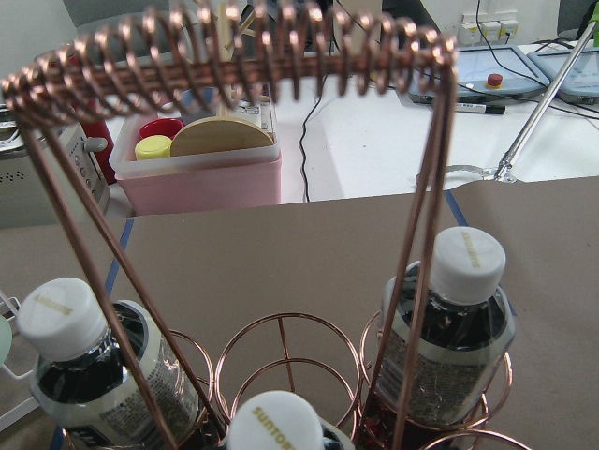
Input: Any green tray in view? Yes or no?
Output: No
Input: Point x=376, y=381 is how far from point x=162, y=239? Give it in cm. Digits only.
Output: 36.2
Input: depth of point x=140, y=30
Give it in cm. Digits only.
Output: 7.9
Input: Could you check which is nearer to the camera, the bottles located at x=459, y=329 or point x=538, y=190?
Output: bottles located at x=459, y=329
